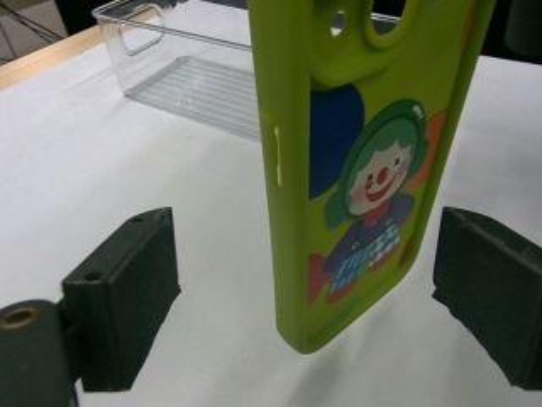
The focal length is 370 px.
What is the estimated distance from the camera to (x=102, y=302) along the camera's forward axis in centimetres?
6.4

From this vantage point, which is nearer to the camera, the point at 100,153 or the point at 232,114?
the point at 100,153

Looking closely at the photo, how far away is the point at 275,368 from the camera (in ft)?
0.574

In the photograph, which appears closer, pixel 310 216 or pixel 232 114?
pixel 310 216

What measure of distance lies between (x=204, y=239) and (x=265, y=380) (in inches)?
3.61

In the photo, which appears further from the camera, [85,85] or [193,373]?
[85,85]

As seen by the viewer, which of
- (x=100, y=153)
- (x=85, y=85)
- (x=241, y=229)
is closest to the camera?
(x=241, y=229)

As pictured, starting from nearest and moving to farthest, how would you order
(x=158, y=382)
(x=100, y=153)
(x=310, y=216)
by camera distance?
1. (x=310, y=216)
2. (x=158, y=382)
3. (x=100, y=153)

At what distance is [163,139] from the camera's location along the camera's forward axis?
0.298 m

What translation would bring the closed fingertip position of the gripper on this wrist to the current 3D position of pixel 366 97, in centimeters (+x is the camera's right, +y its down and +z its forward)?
(1.4, -3.6, -1.6)

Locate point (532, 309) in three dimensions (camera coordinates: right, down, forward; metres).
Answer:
(0.049, 0.020, 0.067)

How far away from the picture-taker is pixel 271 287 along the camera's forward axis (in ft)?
0.675

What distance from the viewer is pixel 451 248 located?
0.089 meters

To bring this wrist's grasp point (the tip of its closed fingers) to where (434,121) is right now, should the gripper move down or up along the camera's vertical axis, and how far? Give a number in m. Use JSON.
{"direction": "up", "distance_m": 0.036}

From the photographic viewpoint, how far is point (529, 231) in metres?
0.232

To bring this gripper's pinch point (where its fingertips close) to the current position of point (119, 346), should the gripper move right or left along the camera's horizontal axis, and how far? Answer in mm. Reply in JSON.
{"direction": "left", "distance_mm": 39}

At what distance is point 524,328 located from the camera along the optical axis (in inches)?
2.72

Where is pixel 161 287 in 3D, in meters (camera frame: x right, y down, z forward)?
(-0.026, 0.020, 0.087)

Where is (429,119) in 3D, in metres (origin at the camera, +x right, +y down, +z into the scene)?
(0.054, -0.028, 0.123)

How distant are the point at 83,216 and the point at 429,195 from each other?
0.209 meters

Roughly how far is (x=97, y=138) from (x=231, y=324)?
199mm

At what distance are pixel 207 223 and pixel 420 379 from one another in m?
0.148

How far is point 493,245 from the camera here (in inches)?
3.00

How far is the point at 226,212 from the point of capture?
0.801 ft

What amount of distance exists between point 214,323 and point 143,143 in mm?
168

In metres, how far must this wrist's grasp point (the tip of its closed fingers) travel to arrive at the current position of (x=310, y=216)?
0.010

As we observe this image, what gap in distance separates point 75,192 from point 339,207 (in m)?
0.213
